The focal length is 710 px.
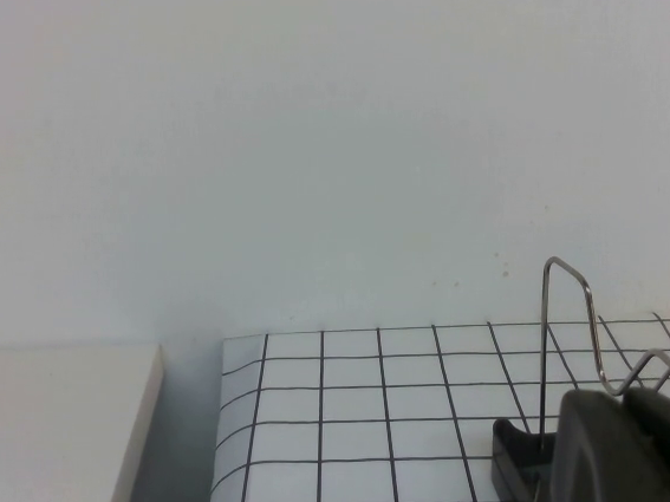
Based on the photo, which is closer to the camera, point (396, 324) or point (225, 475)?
point (225, 475)

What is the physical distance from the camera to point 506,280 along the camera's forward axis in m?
0.619

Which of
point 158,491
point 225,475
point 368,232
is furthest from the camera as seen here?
point 158,491

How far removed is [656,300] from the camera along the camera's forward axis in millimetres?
634

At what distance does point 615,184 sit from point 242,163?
29.9 cm

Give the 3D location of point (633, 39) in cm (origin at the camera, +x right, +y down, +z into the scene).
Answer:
(21.7, -15.4, 52.7)

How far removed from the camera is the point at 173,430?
677mm

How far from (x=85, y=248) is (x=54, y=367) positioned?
0.106m

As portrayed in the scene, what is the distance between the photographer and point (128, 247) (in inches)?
23.07

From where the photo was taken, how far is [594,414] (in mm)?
99

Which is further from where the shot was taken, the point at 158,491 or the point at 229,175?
the point at 158,491

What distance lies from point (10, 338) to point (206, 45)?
12.30 inches

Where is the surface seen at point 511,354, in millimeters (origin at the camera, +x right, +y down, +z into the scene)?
(145, 86, 591)

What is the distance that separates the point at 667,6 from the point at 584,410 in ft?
1.647

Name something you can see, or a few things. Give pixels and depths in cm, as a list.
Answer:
- rack (514,457): 43.6 cm

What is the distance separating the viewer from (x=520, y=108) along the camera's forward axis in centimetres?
54.7

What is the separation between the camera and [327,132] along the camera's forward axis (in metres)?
0.548

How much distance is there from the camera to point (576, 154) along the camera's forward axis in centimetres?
56.7
